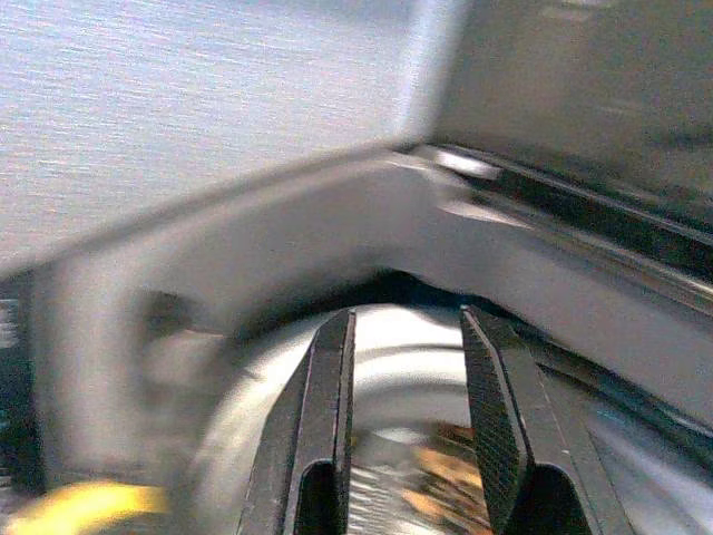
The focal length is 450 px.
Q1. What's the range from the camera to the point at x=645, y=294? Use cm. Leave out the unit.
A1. 26.7

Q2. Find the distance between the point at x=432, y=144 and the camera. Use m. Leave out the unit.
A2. 0.363

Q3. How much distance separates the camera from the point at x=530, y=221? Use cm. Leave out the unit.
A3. 30.9

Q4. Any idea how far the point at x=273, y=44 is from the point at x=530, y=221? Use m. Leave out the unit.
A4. 0.257

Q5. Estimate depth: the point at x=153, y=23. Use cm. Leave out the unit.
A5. 31.7

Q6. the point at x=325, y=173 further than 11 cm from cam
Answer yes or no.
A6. yes

